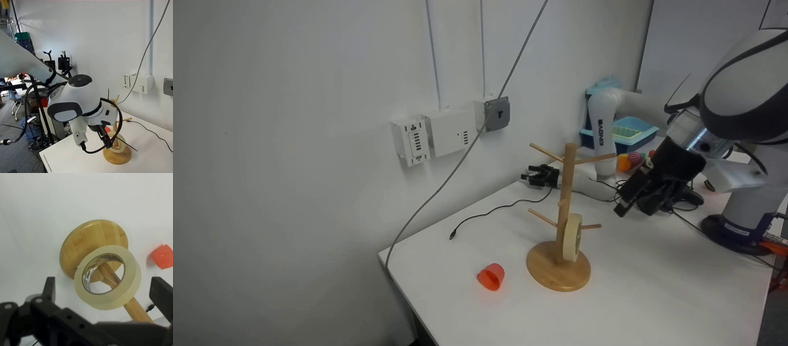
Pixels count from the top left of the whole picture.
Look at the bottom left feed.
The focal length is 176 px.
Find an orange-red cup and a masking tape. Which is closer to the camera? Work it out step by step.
Orange-red cup: pixel (164, 257), depth ≈ 42.3 cm
Masking tape: pixel (105, 299), depth ≈ 27.1 cm
Compare the depths: 27.1 < 42.3
Answer: masking tape
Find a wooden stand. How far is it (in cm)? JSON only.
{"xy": [95, 234], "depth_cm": 37.1}
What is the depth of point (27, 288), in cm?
42.1
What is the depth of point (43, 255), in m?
0.382
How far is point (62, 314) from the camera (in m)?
0.094
